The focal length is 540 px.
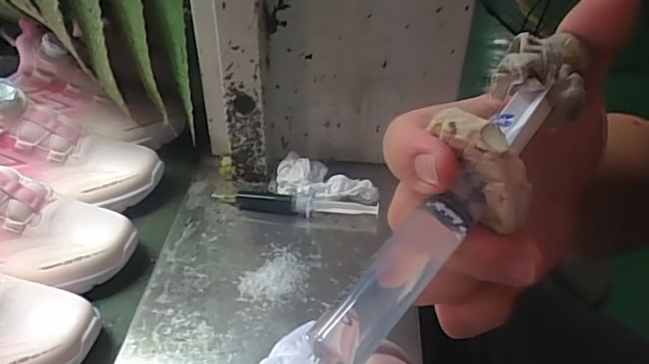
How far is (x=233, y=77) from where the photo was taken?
50.8 cm

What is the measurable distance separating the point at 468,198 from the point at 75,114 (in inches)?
22.72

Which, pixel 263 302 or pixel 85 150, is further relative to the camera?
pixel 85 150

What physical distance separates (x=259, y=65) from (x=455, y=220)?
0.38m

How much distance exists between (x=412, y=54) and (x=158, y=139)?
31.6 cm

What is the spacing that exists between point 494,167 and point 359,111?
16.67 inches

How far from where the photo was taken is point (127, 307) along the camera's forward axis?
49.5cm

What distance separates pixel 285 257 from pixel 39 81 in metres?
0.35

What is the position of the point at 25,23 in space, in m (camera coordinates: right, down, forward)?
(-0.326, -0.173, 0.594)

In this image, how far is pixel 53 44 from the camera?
0.60 m

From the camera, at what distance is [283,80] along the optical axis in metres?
0.55

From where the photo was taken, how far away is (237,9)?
1.523 ft

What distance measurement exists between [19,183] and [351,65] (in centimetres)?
32.5

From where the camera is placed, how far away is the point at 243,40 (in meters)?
0.48

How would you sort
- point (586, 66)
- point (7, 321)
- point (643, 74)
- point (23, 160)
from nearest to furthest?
point (586, 66) < point (7, 321) < point (23, 160) < point (643, 74)

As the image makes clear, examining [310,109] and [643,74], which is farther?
[643,74]

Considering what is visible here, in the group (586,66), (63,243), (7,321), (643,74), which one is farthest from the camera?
(643,74)

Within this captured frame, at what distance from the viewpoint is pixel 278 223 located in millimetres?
544

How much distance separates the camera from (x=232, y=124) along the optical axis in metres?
0.54

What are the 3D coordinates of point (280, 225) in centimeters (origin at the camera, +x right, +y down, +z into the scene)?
(-4.4, 4.4, 54.2)

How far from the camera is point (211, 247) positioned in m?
0.51

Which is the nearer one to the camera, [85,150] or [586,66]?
[586,66]

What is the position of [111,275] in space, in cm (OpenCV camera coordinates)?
(-19.5, 8.5, 49.8)
